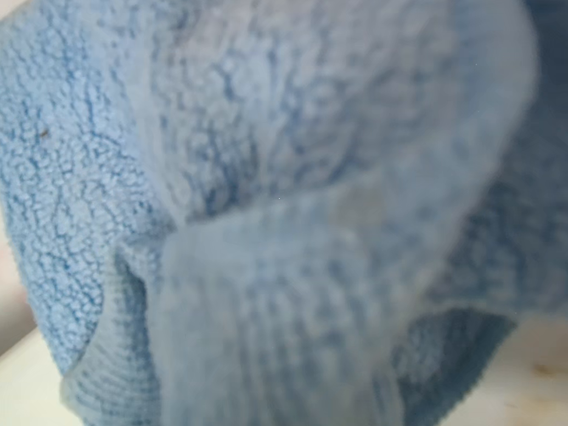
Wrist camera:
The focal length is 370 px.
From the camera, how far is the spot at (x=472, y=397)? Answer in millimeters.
107 mm
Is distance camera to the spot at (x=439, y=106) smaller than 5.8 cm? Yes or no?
No
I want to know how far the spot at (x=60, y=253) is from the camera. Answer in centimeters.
9.1 cm
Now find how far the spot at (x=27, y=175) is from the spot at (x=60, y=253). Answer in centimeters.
2.0 cm
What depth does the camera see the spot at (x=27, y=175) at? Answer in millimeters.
88 mm
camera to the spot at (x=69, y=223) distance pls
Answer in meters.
0.089 m
